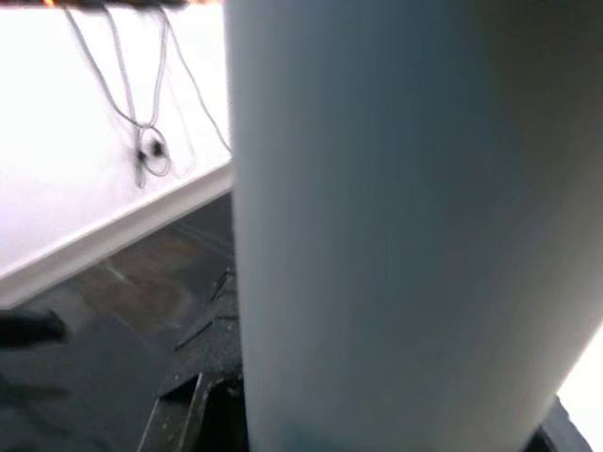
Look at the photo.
Compute the depth of point (x=300, y=378) in camera coordinates. No need to be exact.
The distance between the camera and point (x=300, y=378) comes out to 6 centimeters.
Which object, point (x=77, y=435) or point (x=186, y=370), has more distance to the camera?
When point (x=77, y=435) and point (x=186, y=370) are compared by camera distance, the farther is point (x=77, y=435).
How far from the camera would you say point (x=280, y=330) is? No need to be exact.
Looking through the camera, point (x=280, y=330) is about 6 centimeters away.
